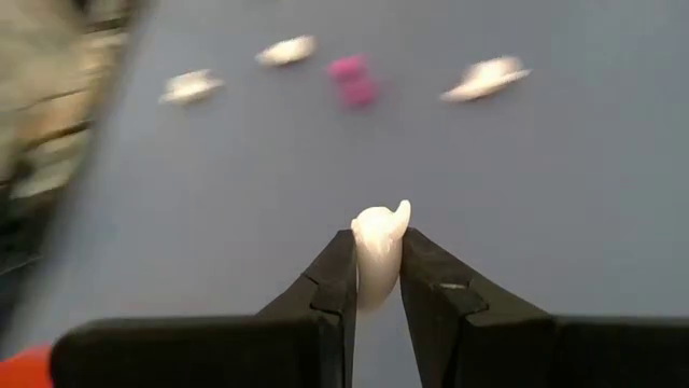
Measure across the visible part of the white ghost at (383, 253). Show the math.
Real span: about 2.4 cm
Edge pixels: (380, 207), (387, 294)
Span in the image = sqrt((387 - 380)^2 + (294 - 207)^2) = 87 px
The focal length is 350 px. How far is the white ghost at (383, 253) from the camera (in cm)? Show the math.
Depth = focal length * real span / span in the image = 350 * 2.4 / 87 = 9.7 cm
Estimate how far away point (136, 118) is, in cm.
27.8
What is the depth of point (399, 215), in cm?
10.1
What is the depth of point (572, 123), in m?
0.176
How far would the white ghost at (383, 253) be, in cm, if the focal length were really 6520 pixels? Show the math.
Depth = focal length * real span / span in the image = 6520 * 2.4 / 87 = 179.9 cm
